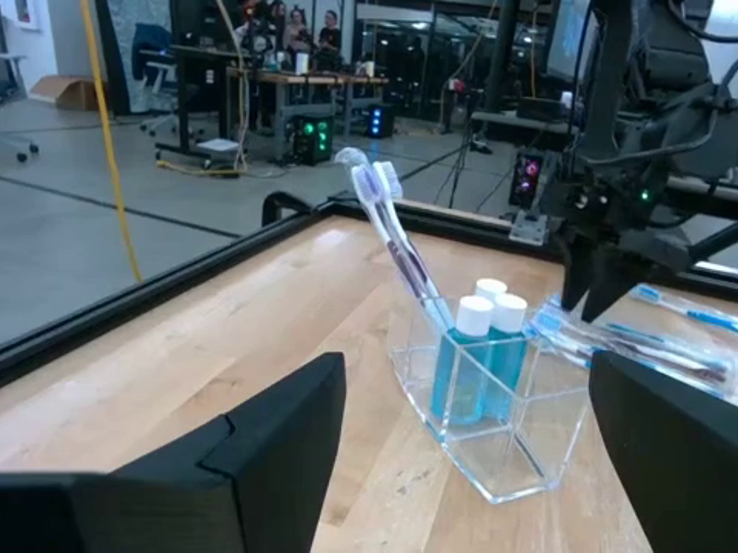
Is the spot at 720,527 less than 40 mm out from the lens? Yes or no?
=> No.
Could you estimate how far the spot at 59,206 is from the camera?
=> 112.1 in.
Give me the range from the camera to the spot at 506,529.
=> 10.5 in.
